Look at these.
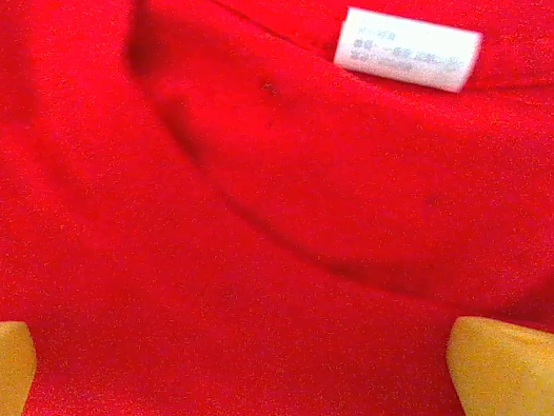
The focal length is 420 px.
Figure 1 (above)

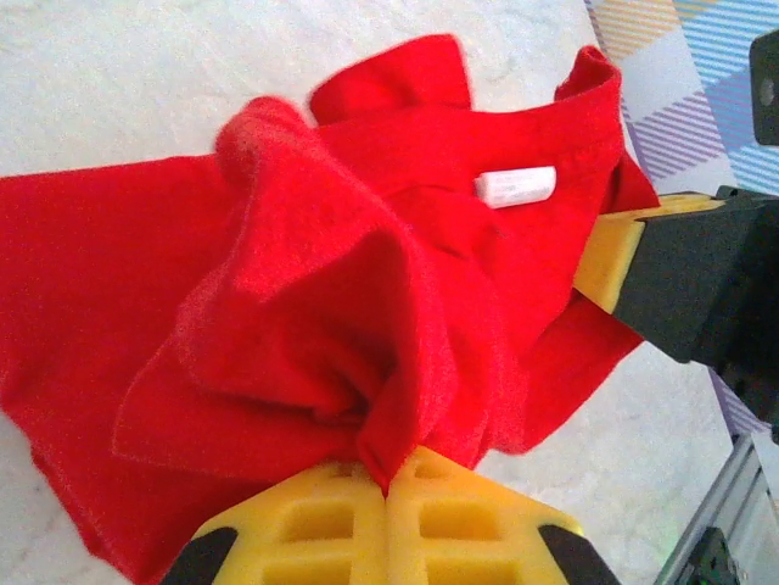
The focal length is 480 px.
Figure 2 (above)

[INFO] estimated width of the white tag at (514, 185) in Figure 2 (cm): 1.1
